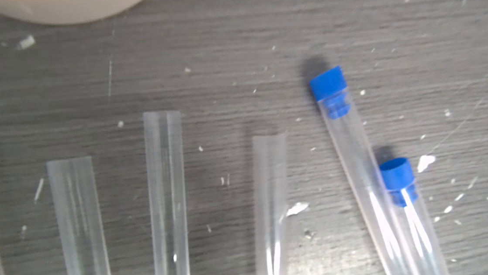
Range to the stubby bright blue plastic stoppers seen at column 328, row 83? Round it.
Answer:
about 0.14 meters
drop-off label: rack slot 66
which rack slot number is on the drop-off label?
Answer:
it's rack slot 66.
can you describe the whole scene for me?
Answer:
five clear tubes lie on a dark grey wood-look surface, running off the bottom of the view. the two on the right have blue stoppers, while the three to the left have no stoppers at the ends in view. small white flecks are scattered around, and a pale rounded object pokes in at the top left.
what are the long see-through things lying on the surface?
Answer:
clear plastic tubes
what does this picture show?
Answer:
several clear tubes lying on a dark wood-grain surface, two of them with blue stoppers in the end.
